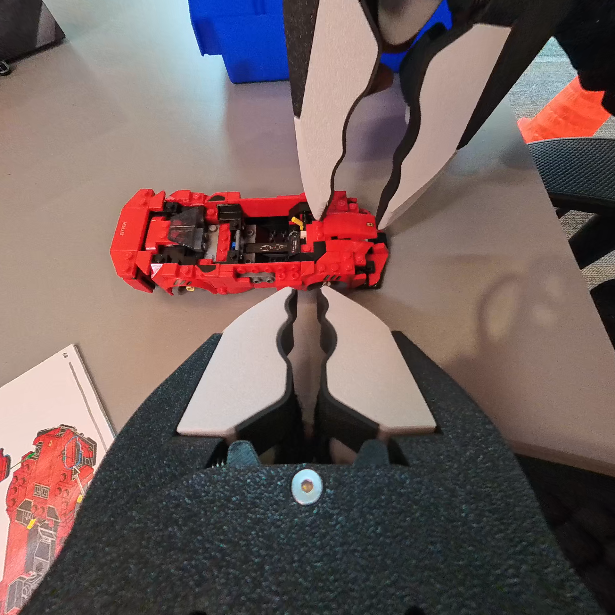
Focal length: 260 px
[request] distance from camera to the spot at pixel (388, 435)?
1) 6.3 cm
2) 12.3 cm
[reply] 1
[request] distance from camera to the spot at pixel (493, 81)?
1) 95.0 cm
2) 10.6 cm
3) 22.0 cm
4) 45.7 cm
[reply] 2
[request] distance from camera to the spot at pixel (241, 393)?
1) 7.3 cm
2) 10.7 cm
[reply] 1
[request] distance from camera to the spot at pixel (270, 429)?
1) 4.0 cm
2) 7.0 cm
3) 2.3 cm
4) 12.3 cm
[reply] 2
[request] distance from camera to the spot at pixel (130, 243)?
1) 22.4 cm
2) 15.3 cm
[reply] 2
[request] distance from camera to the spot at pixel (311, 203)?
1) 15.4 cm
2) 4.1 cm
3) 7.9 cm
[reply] 1
